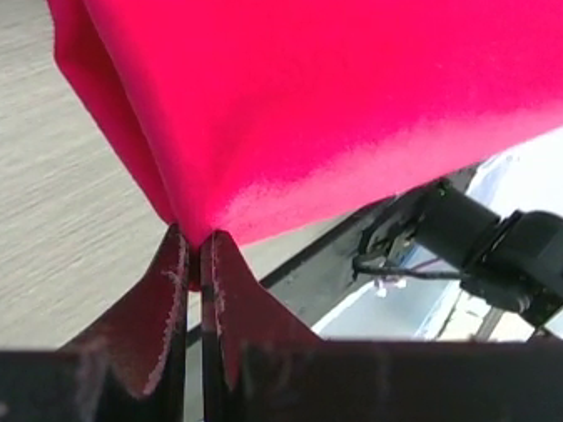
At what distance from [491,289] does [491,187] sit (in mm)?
299

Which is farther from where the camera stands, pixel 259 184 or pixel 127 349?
pixel 259 184

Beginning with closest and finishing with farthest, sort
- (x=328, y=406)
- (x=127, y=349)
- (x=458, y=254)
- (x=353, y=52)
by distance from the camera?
1. (x=328, y=406)
2. (x=127, y=349)
3. (x=353, y=52)
4. (x=458, y=254)

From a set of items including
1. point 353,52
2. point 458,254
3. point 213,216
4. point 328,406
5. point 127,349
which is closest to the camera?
point 328,406

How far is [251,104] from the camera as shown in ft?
0.554

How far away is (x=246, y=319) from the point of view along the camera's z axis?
0.297ft

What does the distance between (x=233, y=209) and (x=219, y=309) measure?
0.064m

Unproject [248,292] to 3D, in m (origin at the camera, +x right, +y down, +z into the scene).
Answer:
(-0.005, 0.012, 0.102)

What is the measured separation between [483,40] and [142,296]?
0.163 metres

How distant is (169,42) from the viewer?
0.529 ft

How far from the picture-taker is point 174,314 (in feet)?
0.304

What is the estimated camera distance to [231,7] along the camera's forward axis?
176 millimetres

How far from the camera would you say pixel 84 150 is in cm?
24.8

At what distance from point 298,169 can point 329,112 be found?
0.070ft

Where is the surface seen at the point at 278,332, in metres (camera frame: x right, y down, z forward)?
(-0.001, 0.016, 0.087)

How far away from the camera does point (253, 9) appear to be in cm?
17.9

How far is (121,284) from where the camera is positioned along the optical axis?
32.3 centimetres

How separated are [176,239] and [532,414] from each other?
0.102m

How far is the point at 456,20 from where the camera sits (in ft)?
0.702

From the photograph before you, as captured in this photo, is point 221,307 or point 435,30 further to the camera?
point 435,30

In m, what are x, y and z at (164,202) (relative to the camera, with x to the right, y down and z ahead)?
(-0.028, -0.002, 0.157)

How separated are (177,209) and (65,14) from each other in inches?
2.46
